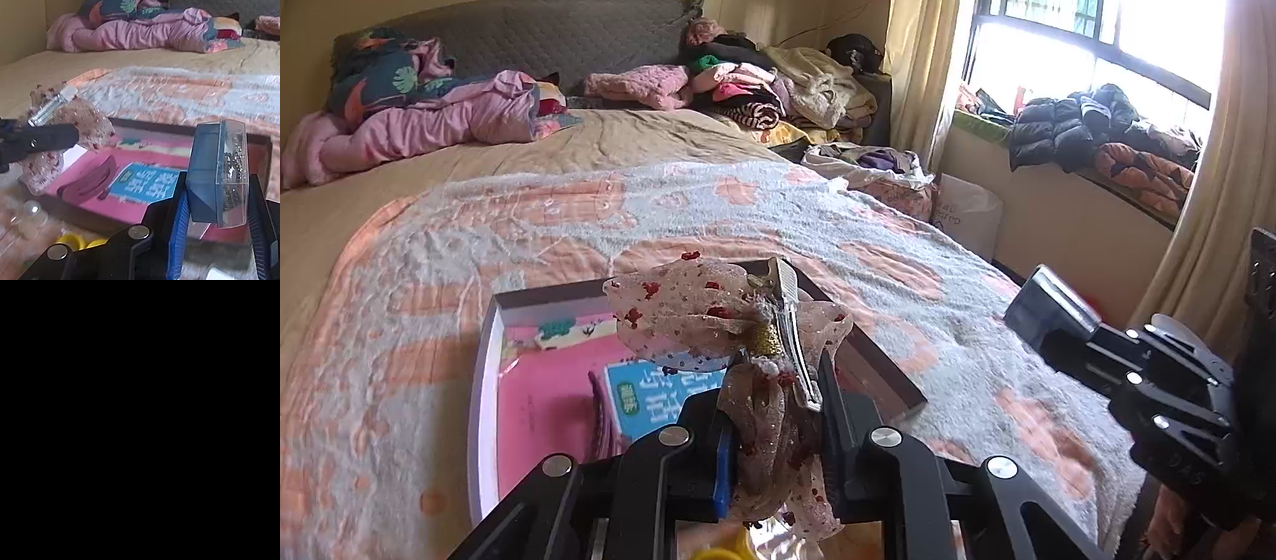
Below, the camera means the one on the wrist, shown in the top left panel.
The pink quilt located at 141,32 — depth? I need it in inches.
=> Close to 56.2 in.
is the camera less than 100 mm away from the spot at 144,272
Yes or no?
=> Yes
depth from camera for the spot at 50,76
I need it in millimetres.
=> About 1068 mm from the camera.
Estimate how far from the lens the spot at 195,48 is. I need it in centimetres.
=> The spot at 195,48 sits about 124.5 cm away.
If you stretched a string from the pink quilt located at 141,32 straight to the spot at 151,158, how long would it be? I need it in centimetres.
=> About 117.7 cm.
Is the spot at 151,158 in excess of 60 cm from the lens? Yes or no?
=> No
